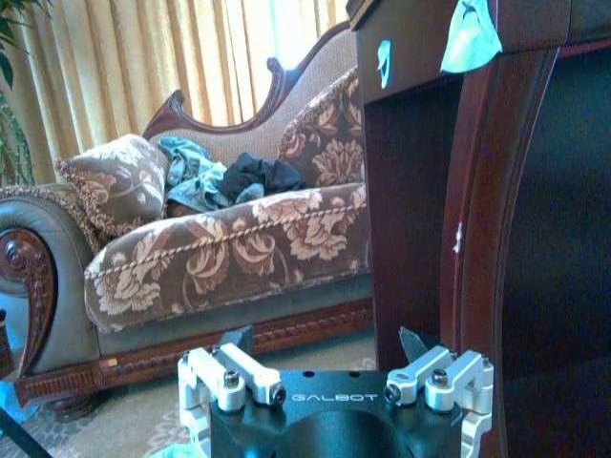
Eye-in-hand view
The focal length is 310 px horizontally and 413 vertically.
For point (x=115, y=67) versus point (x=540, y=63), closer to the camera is point (x=540, y=63).
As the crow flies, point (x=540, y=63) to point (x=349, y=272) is 76.1 cm.
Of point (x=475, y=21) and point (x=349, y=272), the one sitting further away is point (x=349, y=272).
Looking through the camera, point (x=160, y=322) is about 105.0 cm away.
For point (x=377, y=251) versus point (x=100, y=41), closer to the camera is point (x=377, y=251).
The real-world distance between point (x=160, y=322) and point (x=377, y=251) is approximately 76.3 cm.
